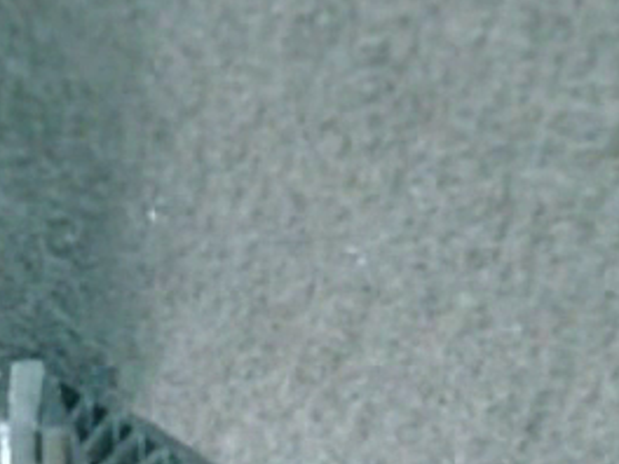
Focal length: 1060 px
The camera is separated from pixel column 573, row 85 by 14.5cm.
In camera coordinates, pixel column 507, row 3 has a depth of 14.2cm.
Relative to the camera, the bare black tabletop at column 458, row 43 sits at a depth of 14.2cm.
The distance of pixel column 507, row 3 from the bare black tabletop at column 458, row 43 is about 0.8cm.
